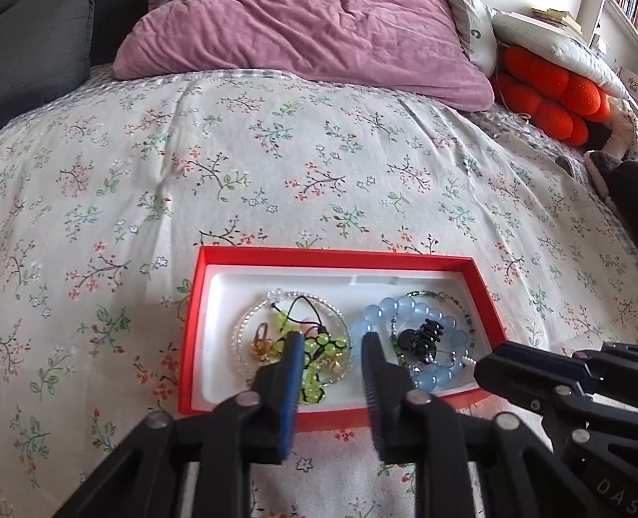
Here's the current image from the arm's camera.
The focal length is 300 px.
depth of the spot at pixel 183,277

0.202 meters

depth of the spot at pixel 457,195

0.327 meters

depth of the spot at pixel 411,409

0.071 meters

depth of the spot at pixel 180,206

0.238 meters

depth of the spot at pixel 441,335

0.168 meters

depth of the spot at pixel 238,115

0.303 meters

how far away is the spot at pixel 302,157 from the camera in this shot

0.296 meters

